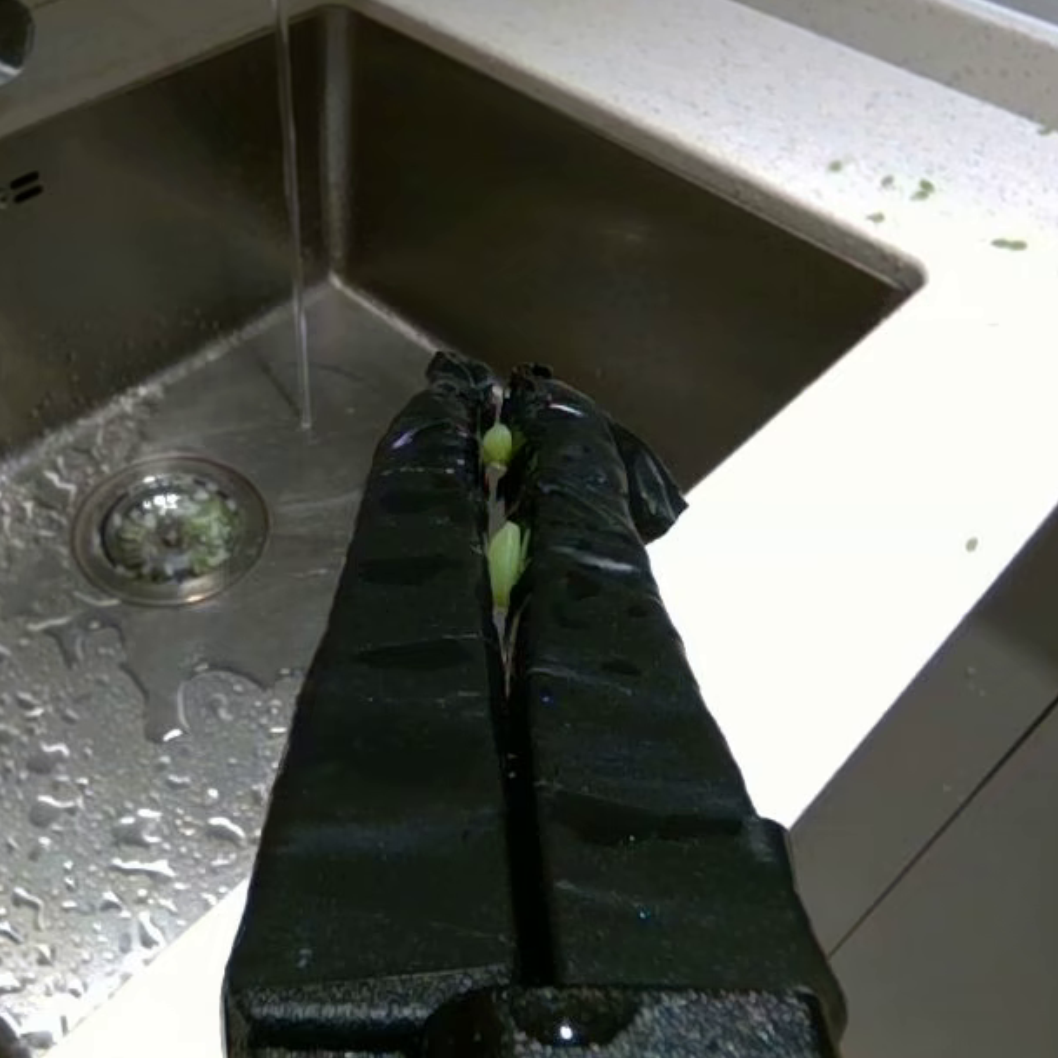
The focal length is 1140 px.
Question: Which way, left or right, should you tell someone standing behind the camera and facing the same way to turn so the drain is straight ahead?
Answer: left

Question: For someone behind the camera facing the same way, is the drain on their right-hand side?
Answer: no

